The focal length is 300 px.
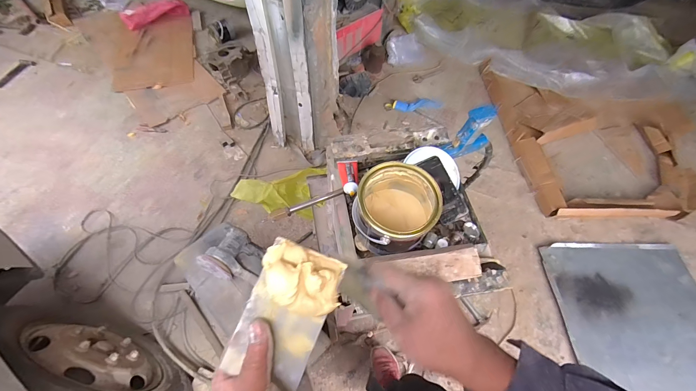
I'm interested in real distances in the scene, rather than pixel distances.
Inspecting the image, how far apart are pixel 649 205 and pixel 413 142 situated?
1.807m

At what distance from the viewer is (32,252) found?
1.521m

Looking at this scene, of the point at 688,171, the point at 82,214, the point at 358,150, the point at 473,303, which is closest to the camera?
the point at 358,150

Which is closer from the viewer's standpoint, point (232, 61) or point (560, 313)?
point (560, 313)

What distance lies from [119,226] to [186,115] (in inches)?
33.37

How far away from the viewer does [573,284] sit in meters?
1.526

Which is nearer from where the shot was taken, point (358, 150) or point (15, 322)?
point (358, 150)

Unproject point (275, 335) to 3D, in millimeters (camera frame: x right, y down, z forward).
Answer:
(-69, 135, 289)

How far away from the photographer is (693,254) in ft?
5.402

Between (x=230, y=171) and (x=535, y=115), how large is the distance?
2.065 meters

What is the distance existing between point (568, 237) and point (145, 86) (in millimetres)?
2909

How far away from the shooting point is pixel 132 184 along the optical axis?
5.865 feet

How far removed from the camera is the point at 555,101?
2.271 m

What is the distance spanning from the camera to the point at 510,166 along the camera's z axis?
6.418 feet

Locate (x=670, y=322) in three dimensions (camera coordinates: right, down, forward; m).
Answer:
(1.516, 0.598, 1.412)

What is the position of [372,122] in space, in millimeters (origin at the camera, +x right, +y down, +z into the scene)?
(169, -508, 2086)

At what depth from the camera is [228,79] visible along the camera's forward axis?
7.102ft

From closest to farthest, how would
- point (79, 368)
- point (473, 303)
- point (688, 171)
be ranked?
point (79, 368) < point (473, 303) < point (688, 171)

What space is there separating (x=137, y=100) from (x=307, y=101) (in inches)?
53.72

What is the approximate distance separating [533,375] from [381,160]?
58.7cm

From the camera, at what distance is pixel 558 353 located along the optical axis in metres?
1.373

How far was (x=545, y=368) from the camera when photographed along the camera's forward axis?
0.307 metres

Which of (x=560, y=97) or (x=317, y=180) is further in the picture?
(x=560, y=97)
